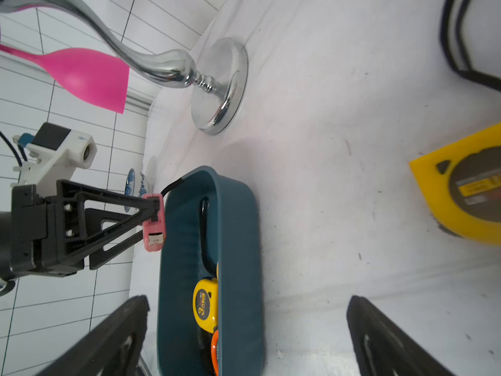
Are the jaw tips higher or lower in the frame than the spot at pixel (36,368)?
Higher.
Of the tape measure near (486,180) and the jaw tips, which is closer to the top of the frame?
The tape measure near (486,180).
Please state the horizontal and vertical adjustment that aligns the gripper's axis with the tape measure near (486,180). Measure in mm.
117 millimetres to the right, 45 millimetres up.
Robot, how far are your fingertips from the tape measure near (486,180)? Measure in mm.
Approximately 129 millimetres.
